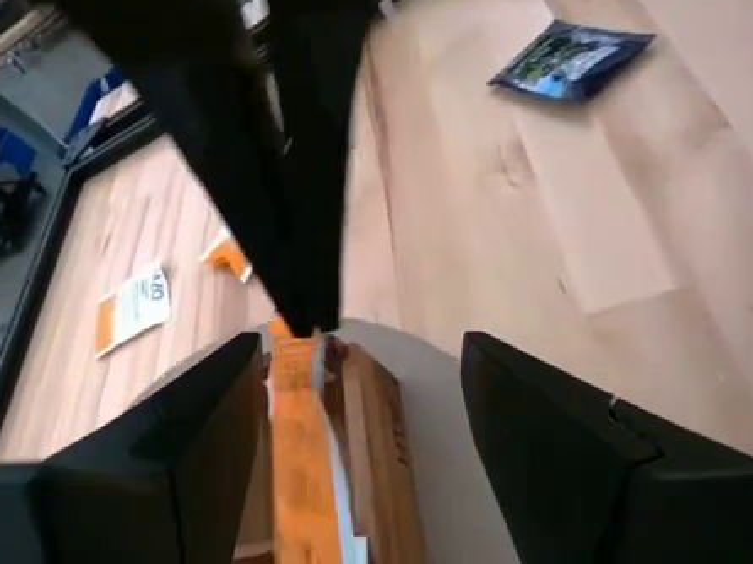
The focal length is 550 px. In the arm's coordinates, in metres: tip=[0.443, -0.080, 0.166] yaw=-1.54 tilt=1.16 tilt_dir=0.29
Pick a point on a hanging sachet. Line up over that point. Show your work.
Hanging sachet: pixel (296, 412)
Where the gripper would land: (365, 360)
Gap right in the picture ≈ -0.015 m
Gap up in the picture ≈ -0.008 m
Picture right, in the arm's axes = (cos(yaw), sin(yaw)) = (cos(-1.54), sin(-1.54)) = (0.031, -1.000)
Picture up, in the arm's axes = (-sin(yaw), cos(yaw)) = (1.000, 0.031)
Move = gap right × picture right + gap up × picture up = -0.015 × (0.031, -1.000) + (-0.008) × (1.000, 0.031) = (-0.008, 0.015) m
Target = tip + move = (0.443, -0.080) + (-0.008, 0.015) = (0.435, -0.065) m
Length of the move = √((-0.008)² + 0.015²) = 0.017 m
Lined up already (within 0.02 m)? 0.017 < 0.02, so yes
